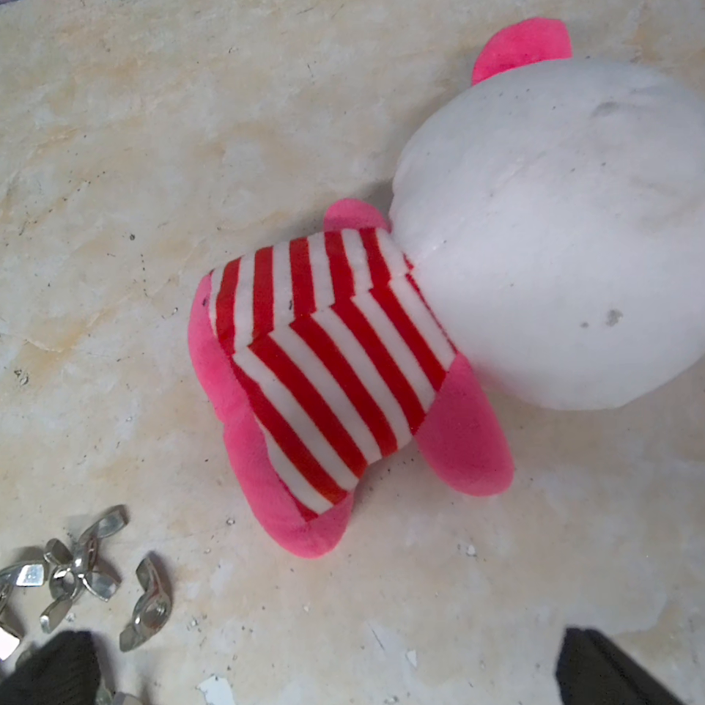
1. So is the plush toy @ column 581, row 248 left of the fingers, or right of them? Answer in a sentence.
The side of the gripper that the plush toy @ column 581, row 248 is on is the right.
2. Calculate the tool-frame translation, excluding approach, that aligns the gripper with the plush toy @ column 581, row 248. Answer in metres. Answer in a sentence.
To center the plush toy @ column 581, row 248 on the tool axis, the gripper moves 0.074m right and 0.057m up.
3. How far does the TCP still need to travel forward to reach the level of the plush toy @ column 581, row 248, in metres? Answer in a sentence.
The forward distance from the fingertips along the tool axis to the plush toy @ column 581, row 248 is 0.074m.
